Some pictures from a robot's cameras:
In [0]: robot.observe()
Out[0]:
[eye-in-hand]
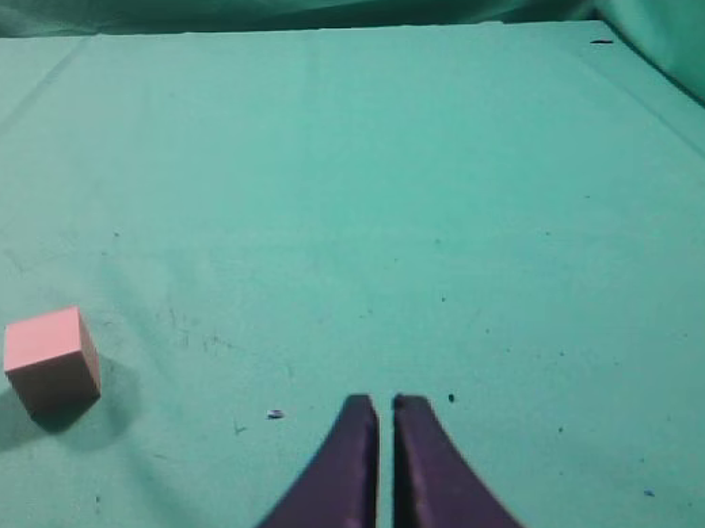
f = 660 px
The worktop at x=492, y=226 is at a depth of 40.8 cm.
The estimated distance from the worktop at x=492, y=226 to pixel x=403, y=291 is 8.5 cm.
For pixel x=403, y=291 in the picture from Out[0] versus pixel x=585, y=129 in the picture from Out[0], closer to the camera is pixel x=403, y=291 in the picture from Out[0].
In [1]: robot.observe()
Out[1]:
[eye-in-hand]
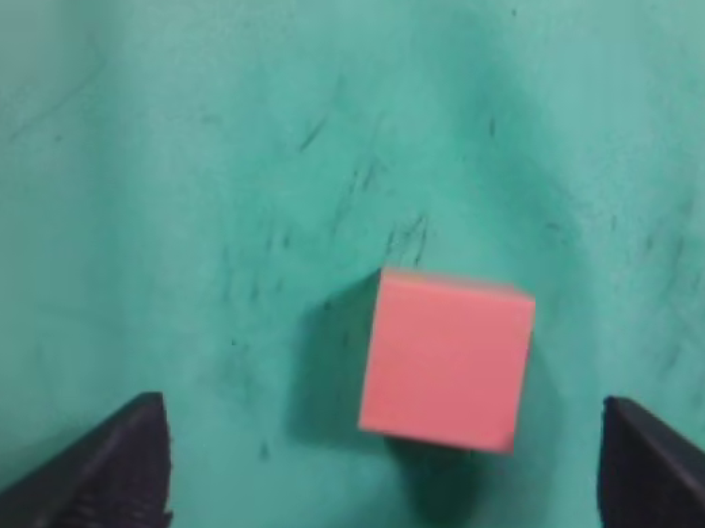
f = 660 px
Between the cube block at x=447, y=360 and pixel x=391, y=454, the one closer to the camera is the cube block at x=447, y=360.
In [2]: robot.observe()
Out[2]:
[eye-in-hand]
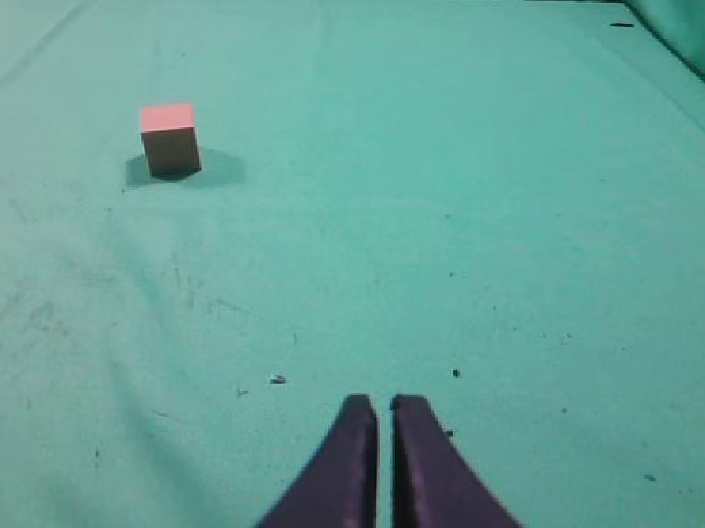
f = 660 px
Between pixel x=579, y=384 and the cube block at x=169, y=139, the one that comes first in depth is pixel x=579, y=384.
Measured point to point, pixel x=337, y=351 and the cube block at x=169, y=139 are 18.4 cm apart.
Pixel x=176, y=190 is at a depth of 41.0 cm.
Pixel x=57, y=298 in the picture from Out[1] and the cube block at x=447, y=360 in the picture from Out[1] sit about 10.0 cm from each other.
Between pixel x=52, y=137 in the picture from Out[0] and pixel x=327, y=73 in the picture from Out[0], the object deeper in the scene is pixel x=327, y=73 in the picture from Out[0].
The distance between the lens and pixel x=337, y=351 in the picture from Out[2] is 30.7 cm.
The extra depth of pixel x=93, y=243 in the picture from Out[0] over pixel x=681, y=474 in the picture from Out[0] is 14.6 cm.
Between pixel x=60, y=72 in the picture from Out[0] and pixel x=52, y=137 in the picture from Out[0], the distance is 14.0 cm.
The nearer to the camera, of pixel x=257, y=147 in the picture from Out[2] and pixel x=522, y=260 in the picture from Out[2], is pixel x=522, y=260 in the picture from Out[2].
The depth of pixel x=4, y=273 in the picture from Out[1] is 17.1 cm.
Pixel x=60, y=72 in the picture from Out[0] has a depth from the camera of 63.8 cm.
